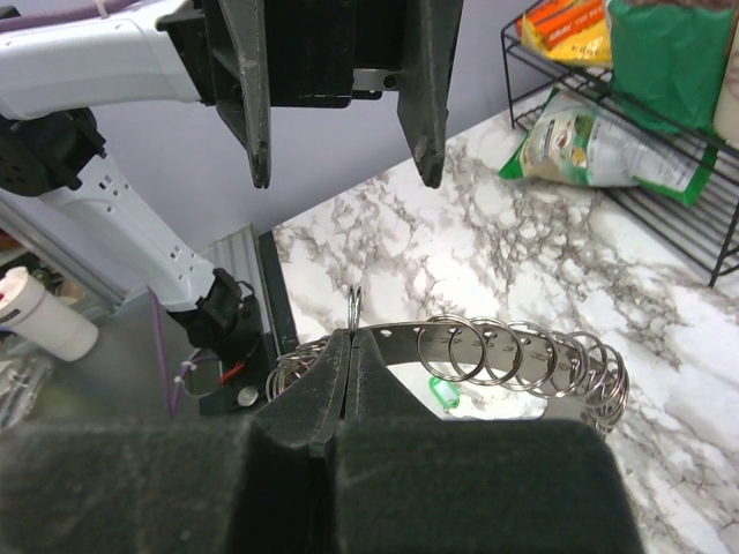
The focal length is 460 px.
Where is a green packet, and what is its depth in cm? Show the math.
Pixel: (581, 144)
Edge pixels: (528, 133), (715, 160)
Size in pixels = √((715 - 528)² + (160 - 133)²) = 189 px
True size ≈ 23.1 cm
Distance from the camera = focal length · true size / size in pixels = 460 · 23.1 / 189 = 56.2 cm
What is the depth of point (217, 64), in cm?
18.8
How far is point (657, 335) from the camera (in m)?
0.48
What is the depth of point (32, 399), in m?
0.76
